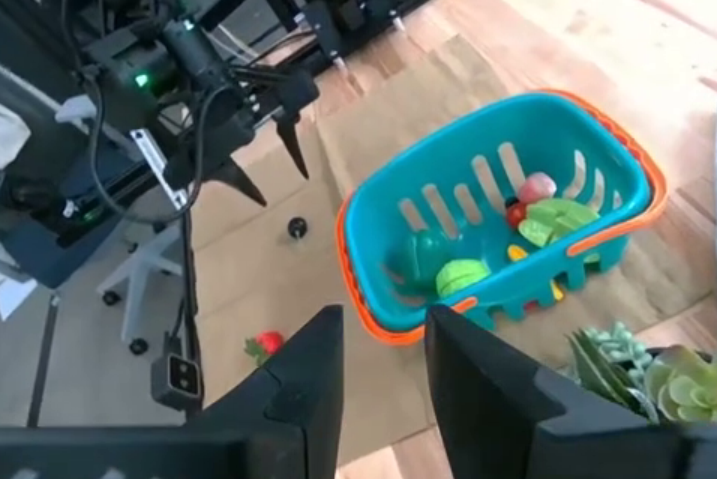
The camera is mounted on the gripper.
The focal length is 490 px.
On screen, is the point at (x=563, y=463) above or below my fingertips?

The point at (x=563, y=463) appears below the fingertips in the photo.

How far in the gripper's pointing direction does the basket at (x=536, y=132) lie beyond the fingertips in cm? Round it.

Around 35 centimeters to go.

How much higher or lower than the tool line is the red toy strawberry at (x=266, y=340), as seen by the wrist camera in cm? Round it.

It's 22 centimeters down.

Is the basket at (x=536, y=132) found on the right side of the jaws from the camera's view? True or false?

True

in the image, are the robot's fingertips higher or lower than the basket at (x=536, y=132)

In the image, the robot's fingertips appear lower than the basket at (x=536, y=132).

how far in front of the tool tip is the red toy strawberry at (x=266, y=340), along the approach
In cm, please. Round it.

35 centimeters.

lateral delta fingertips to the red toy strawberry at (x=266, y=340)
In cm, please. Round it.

For the red toy strawberry at (x=266, y=340): 9 centimeters to the left.

